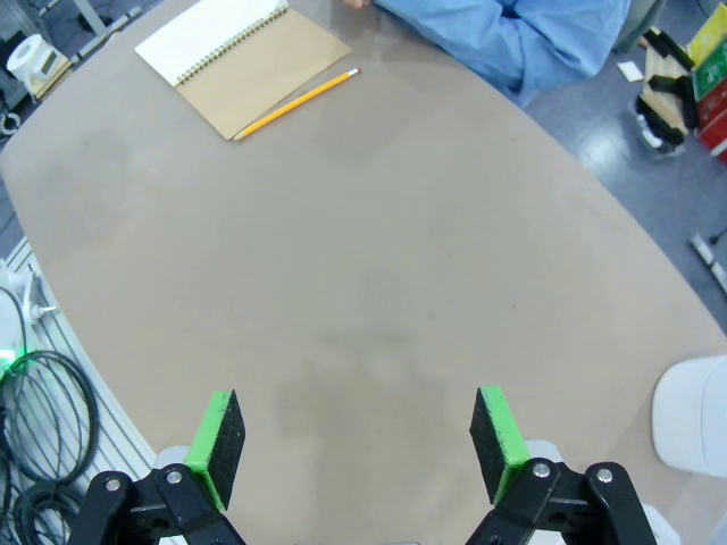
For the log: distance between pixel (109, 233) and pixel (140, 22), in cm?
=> 39.7 centimeters
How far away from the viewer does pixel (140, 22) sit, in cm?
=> 52.9 centimeters
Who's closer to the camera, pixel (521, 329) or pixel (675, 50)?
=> pixel (521, 329)
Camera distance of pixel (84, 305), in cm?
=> 42.1 centimeters
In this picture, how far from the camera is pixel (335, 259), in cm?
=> 43.0 centimeters
